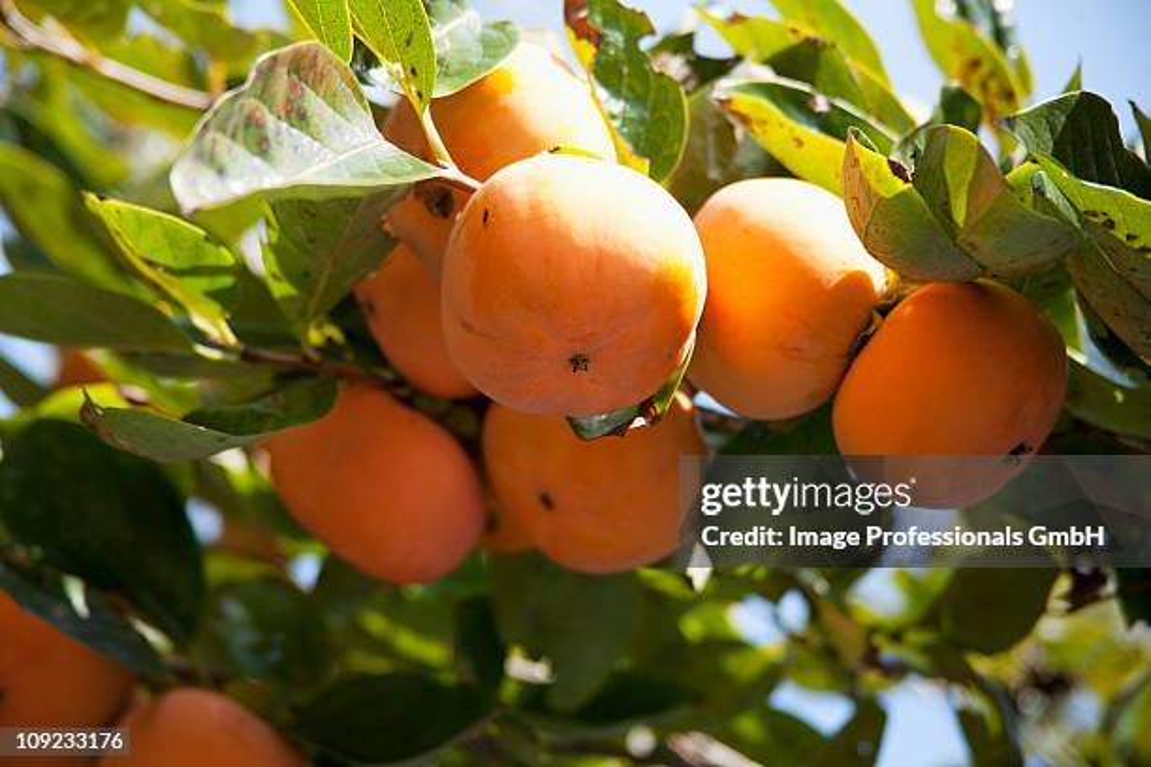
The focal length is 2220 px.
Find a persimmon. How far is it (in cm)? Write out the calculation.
Position in the image: (570, 286)
Edges: (456, 361), (685, 213)
Size in the image = sqrt((685 - 456)^2 + (361 - 213)^2) = 273 px
Real size ≈ 7.6 cm
Distance from the camera = focal length * real size / size in the image = 2220 * 7.6 / 273 = 61.8 cm
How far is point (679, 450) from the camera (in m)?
0.738
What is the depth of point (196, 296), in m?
0.780
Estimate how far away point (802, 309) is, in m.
0.668
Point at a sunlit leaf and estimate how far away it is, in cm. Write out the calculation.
Position in the image: (290, 138)
Edges: (179, 156), (431, 166)
Size in the image = sqrt((431 - 179)^2 + (166 - 156)^2) = 252 px
Real size ≈ 6.8 cm
Distance from the camera = focal length * real size / size in the image = 2220 * 6.8 / 252 = 59.9 cm
